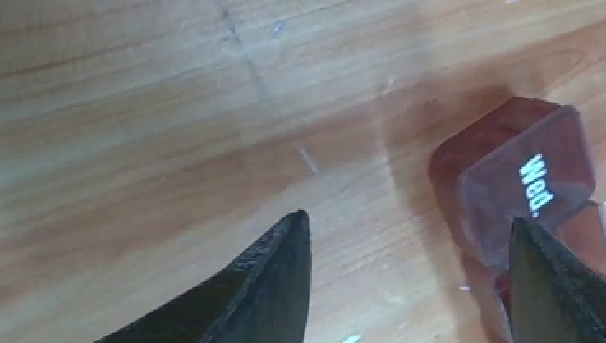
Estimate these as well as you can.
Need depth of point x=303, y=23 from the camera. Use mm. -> About 157 mm.
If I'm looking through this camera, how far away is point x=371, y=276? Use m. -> 0.183 m from the camera.
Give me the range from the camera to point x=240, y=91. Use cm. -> It's 15.6 cm away.
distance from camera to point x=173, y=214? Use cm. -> The depth is 15.8 cm.
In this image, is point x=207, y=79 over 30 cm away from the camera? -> No
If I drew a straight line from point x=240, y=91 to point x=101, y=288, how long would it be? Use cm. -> Approximately 5.0 cm.
